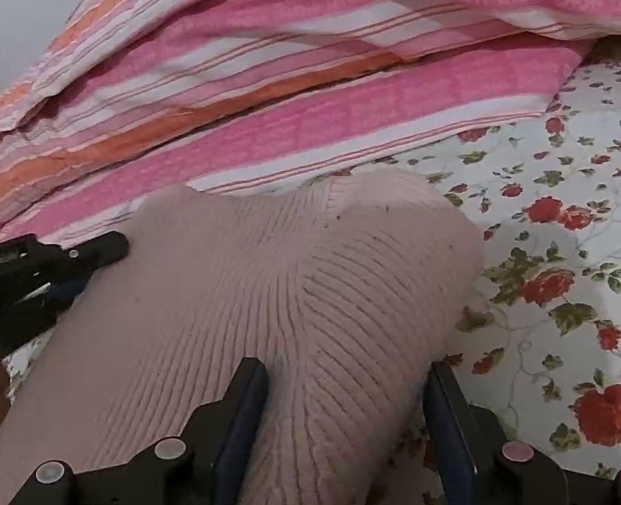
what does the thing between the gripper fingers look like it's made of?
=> it looks like a soft ribbed knit fabric.
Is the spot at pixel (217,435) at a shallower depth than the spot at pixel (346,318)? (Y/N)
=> Y
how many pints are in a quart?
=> 2 pints
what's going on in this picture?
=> black robotic gripper fingers are around a pale pink ribbed knit item lying on floral fabric, with a striped pink, white and orange cloth behind it.
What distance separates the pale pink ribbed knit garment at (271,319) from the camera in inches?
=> Approximately 5.4 inches
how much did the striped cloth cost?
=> can't tell from the photo
